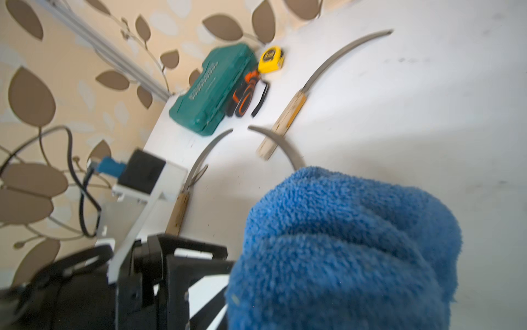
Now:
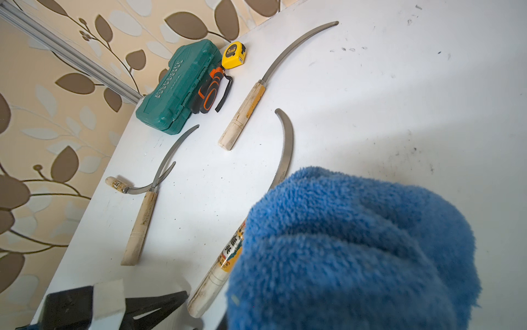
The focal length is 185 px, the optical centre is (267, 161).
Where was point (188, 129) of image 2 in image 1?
[222, 132]
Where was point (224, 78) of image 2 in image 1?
[259, 83]
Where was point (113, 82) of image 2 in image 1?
[146, 79]
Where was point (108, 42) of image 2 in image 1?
[145, 41]
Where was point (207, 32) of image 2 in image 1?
[243, 34]
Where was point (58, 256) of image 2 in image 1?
[88, 245]
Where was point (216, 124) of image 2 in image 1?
[250, 129]
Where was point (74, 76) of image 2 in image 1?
[112, 73]
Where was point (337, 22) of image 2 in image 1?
[391, 31]
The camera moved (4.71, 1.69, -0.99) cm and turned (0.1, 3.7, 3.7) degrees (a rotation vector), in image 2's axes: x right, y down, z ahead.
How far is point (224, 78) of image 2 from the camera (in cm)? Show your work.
Match in image 1: (259, 83)
Lens distortion: small, but non-square pixels can throw off triangulation
Depth by eye ~ 45.8 cm
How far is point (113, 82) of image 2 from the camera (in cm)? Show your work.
Match in image 1: (146, 79)
Lens distortion: small, but non-square pixels can throw off triangulation
Depth by eye ~ 71.8 cm
